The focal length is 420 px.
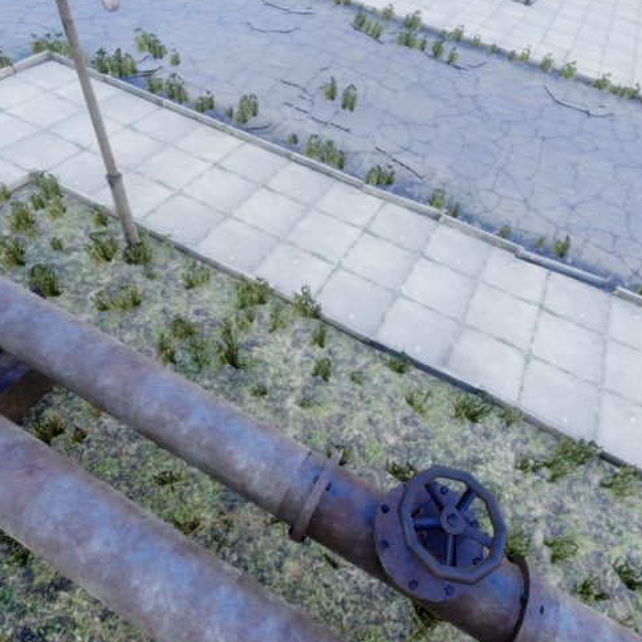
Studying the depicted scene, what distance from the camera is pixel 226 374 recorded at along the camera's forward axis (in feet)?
16.8

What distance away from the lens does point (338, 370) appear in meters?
5.36

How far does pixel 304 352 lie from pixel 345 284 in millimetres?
1371

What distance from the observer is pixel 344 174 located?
25.4 ft

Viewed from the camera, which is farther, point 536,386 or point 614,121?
point 614,121

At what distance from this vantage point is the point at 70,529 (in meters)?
2.84

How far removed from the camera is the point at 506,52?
12767 mm

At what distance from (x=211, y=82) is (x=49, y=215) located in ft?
16.9

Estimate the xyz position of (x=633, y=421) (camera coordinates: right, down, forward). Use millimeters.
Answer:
(4015, 1287, 5442)

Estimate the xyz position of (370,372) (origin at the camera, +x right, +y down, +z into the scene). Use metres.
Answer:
(0.63, 0.65, 5.40)

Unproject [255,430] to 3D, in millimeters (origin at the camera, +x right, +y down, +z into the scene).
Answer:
(-532, 884, 3431)

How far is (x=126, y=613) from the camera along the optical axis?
2715 mm

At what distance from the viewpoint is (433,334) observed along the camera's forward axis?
19.4ft

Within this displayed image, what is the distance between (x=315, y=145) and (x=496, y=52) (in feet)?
28.6

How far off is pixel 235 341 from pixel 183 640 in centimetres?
304

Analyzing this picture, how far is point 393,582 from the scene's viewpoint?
3.03 m

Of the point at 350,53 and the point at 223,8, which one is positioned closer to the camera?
the point at 350,53

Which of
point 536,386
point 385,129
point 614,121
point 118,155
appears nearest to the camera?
point 536,386

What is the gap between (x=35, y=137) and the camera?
24.7 feet

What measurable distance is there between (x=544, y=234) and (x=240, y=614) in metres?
7.54

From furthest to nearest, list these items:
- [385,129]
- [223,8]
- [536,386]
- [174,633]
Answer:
1. [223,8]
2. [385,129]
3. [536,386]
4. [174,633]

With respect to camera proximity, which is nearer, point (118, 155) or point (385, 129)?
point (118, 155)

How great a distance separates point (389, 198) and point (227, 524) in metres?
5.83
